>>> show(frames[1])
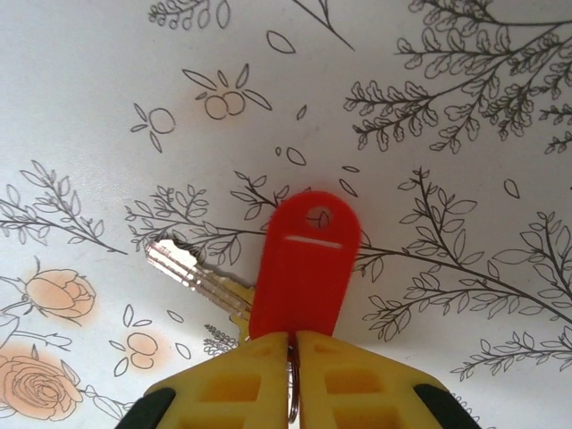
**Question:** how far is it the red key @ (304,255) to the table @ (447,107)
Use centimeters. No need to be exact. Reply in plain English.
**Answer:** About 5 centimetres.

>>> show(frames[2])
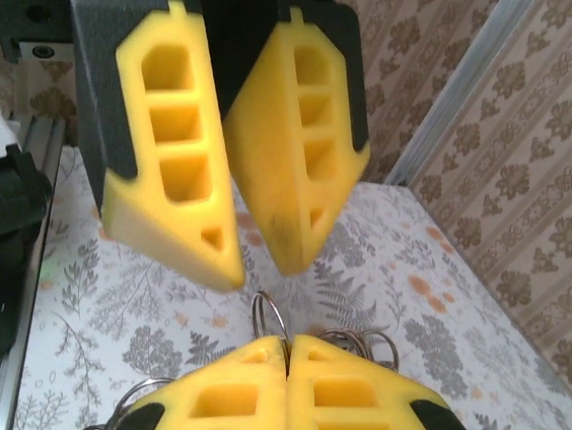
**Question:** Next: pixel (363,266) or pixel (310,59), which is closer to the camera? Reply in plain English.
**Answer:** Pixel (310,59), by the look of it.

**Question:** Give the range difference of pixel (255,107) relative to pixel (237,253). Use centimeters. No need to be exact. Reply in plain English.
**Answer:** 3 centimetres farther.

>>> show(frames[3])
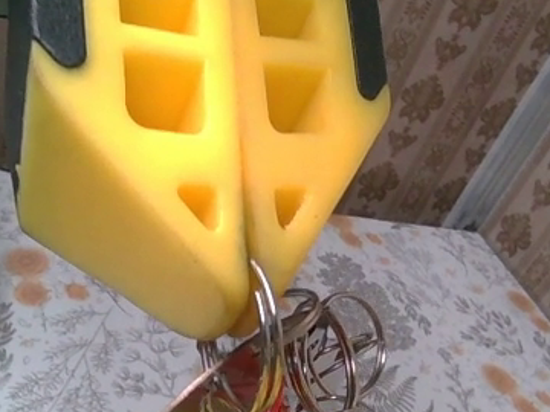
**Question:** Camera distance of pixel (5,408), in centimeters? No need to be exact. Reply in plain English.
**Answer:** It's 41 centimetres away.

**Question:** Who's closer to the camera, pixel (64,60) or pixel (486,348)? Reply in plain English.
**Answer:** Pixel (64,60), by the look of it.

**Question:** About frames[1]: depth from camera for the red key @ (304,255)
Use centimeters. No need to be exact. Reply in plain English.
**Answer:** It's 8 centimetres away.

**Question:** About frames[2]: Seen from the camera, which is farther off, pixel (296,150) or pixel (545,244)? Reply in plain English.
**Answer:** The more distant is pixel (545,244).

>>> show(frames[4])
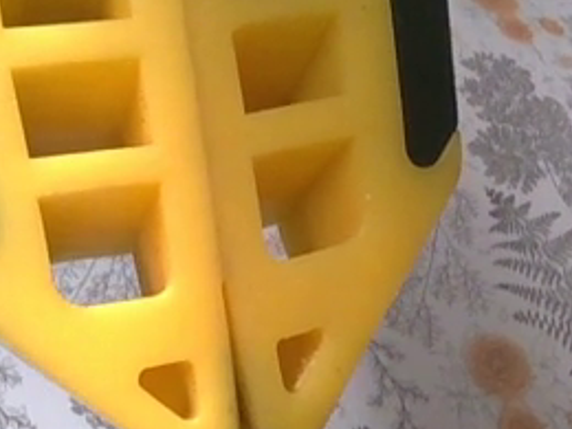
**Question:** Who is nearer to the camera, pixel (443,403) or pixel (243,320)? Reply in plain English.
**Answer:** I'd say pixel (243,320).

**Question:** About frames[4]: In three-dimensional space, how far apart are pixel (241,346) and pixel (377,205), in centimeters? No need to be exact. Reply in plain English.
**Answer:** roughly 2 centimetres

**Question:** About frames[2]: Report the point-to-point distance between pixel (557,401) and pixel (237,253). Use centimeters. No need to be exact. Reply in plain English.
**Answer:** Close to 68 centimetres.

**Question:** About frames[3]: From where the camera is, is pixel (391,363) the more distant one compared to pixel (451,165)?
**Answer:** No.

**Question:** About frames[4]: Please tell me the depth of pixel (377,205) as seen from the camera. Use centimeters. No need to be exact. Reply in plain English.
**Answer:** 8 centimetres.

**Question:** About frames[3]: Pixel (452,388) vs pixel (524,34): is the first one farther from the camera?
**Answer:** No.

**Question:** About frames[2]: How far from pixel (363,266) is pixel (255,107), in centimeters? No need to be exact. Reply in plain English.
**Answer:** That's roughly 56 centimetres.

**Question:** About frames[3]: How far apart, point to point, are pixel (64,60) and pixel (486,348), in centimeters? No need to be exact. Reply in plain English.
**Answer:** 68 centimetres or so.

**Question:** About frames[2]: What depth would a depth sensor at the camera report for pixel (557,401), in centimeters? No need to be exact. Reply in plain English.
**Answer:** It's roughly 57 centimetres from the lens.

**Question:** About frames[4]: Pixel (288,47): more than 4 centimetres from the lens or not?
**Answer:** Yes.

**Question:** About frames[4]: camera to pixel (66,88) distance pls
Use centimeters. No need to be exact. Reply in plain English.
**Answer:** The depth is 8 centimetres.

